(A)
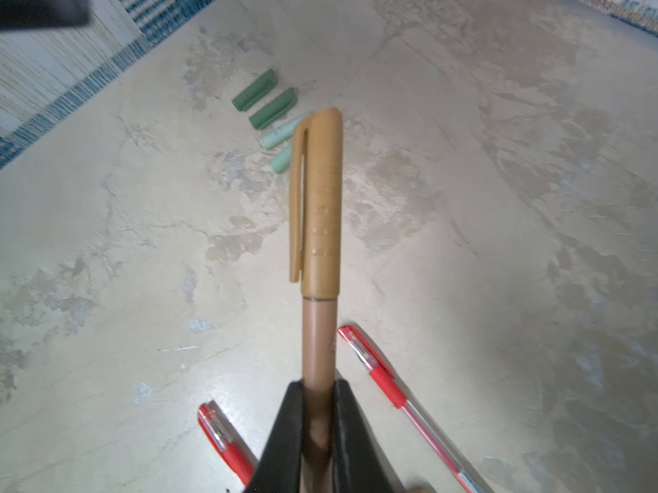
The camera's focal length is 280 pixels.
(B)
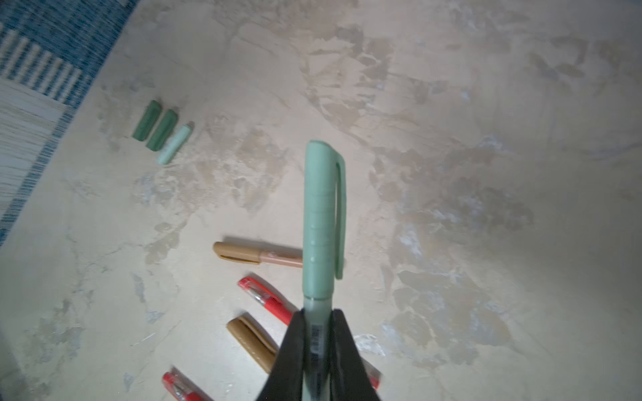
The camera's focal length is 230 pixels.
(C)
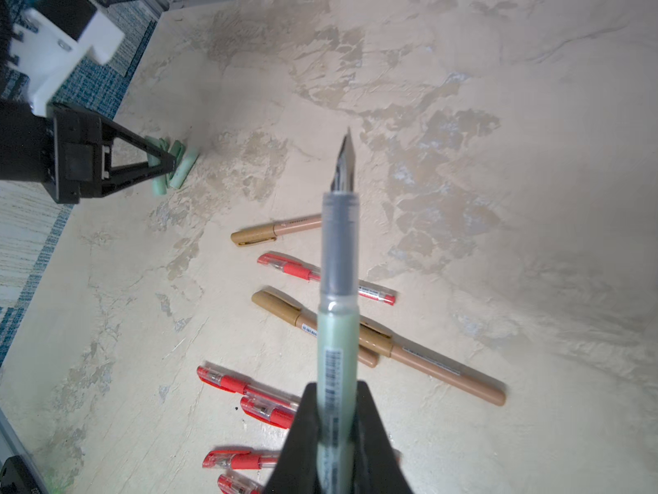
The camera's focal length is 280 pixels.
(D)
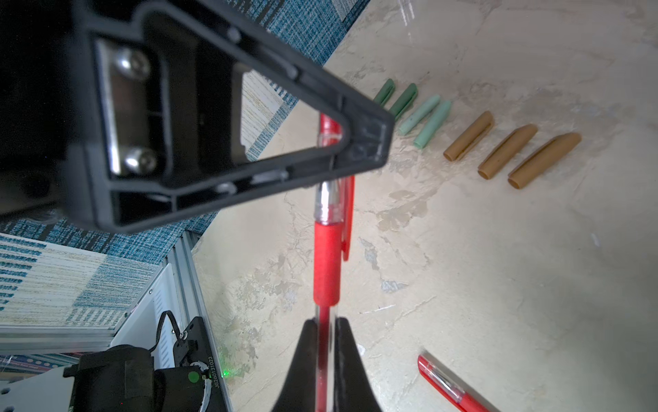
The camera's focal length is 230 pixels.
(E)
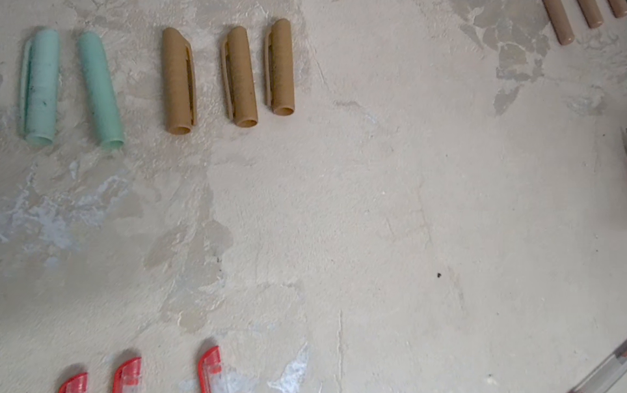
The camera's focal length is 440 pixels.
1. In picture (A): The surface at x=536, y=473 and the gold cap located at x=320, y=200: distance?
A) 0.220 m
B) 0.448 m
A
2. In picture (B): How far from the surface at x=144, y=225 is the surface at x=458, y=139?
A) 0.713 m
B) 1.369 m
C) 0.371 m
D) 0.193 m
C
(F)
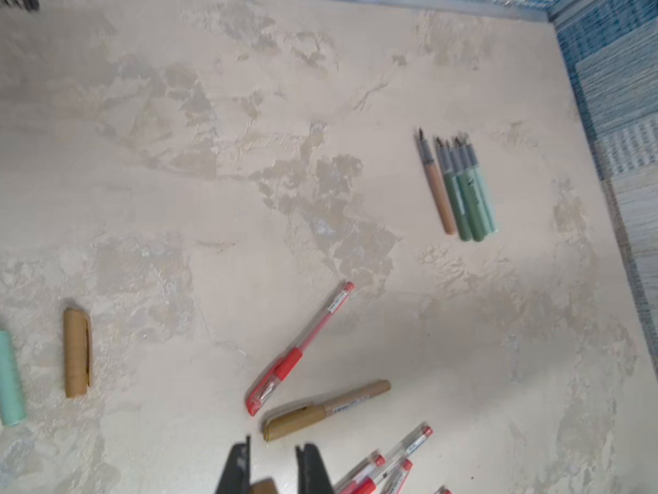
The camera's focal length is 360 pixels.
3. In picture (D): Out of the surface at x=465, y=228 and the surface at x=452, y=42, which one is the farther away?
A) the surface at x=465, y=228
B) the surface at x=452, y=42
B
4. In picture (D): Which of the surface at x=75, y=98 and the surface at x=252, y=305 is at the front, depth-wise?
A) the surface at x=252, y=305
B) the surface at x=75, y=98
B
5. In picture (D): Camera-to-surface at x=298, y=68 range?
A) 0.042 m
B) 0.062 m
B
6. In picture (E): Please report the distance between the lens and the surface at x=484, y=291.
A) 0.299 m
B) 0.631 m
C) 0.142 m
A
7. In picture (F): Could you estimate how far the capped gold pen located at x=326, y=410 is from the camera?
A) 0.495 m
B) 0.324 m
B
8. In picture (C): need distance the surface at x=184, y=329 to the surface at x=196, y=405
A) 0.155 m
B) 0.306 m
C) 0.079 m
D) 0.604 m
C
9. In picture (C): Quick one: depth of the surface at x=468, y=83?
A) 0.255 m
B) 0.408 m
A
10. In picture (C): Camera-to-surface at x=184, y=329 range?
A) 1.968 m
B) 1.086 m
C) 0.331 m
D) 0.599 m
C
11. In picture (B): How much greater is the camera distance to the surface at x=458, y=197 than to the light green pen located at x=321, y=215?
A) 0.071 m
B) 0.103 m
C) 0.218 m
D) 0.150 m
B
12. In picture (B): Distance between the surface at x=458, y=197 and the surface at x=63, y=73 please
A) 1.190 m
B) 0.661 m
B
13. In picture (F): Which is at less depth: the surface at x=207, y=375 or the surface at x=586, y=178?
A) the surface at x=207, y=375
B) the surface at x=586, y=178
A
